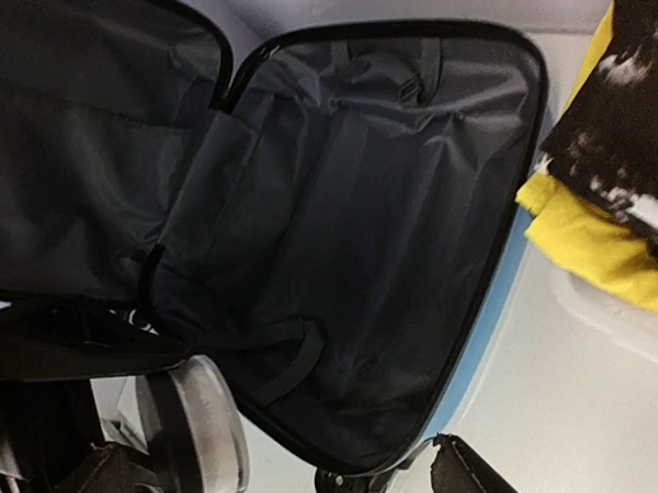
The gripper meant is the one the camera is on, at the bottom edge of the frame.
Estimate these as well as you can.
1. Which way to the yellow garment located at (576,234) from the tool tip, left or right?
right
2. Robot, how far forward along the gripper's axis is the yellow garment located at (576,234) from your fingertips?
16.0 cm
